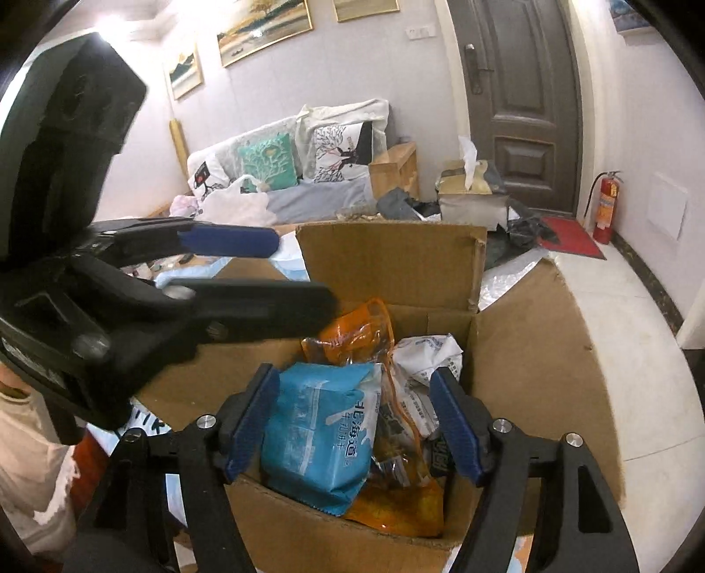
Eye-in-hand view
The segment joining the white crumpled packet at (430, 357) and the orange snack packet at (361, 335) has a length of 61 millimetres.
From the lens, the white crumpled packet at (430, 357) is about 166 millimetres away.
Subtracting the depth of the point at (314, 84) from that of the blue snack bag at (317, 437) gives -1206 millimetres.
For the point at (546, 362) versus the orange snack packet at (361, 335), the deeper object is the orange snack packet at (361, 335).
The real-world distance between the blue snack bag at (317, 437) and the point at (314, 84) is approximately 1938 millimetres.
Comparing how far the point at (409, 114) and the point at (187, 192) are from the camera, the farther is the point at (187, 192).
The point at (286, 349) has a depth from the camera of 203 millimetres.
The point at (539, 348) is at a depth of 112 millimetres.
